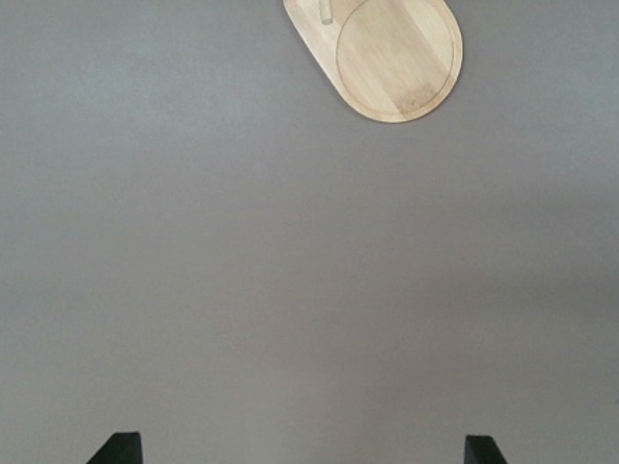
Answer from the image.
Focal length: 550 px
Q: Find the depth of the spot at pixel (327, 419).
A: The spot at pixel (327, 419) sits about 650 mm away.
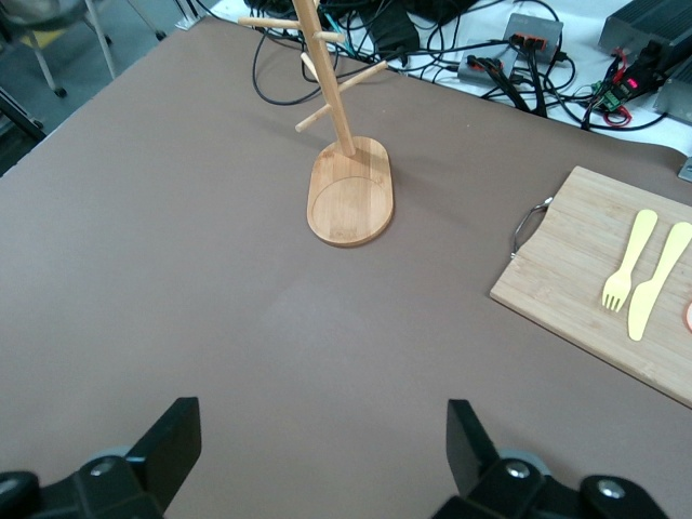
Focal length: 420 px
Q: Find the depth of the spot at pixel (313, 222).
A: The spot at pixel (313, 222) sits about 656 mm away.
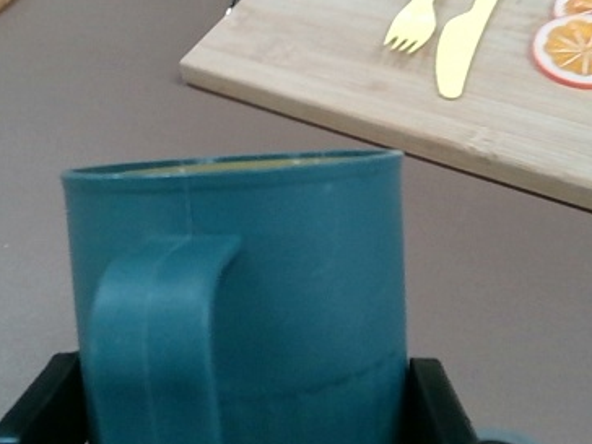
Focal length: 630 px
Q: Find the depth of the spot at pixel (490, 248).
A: The spot at pixel (490, 248) sits about 301 mm away.
